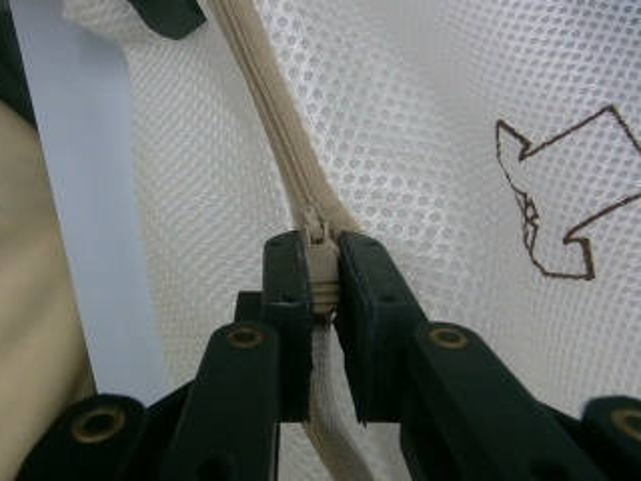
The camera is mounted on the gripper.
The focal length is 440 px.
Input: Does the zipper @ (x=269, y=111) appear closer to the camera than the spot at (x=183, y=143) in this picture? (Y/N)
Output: Y
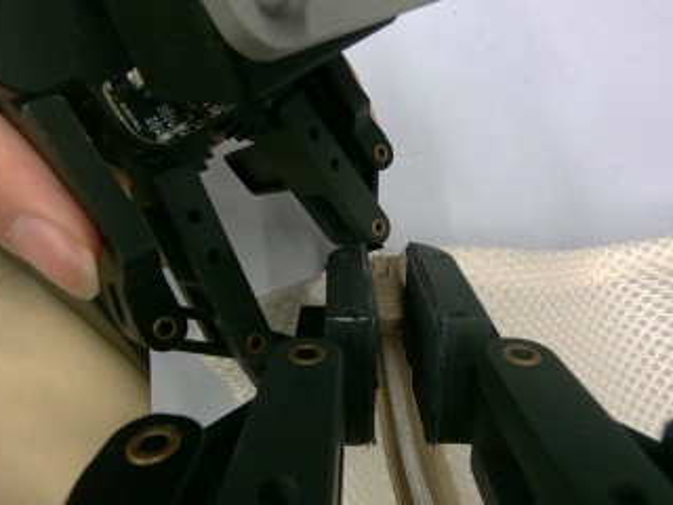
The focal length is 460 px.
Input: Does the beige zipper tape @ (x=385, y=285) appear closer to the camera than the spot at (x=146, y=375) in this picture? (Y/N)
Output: Y
